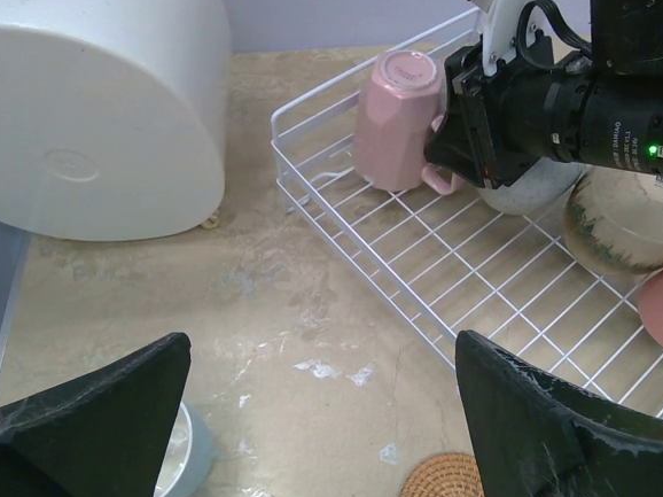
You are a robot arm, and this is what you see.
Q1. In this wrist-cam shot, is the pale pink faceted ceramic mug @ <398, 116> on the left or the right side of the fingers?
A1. Right.

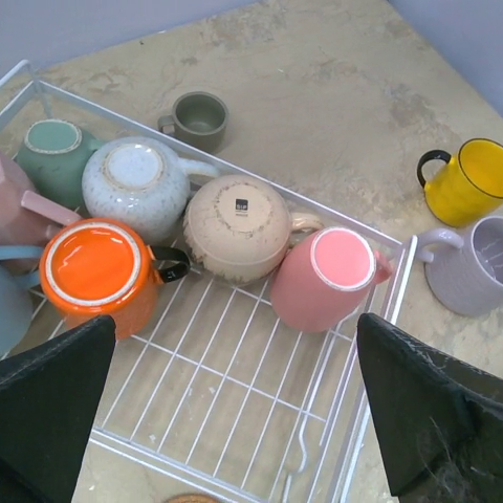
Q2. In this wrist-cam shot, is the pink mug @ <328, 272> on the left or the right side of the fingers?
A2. Right.

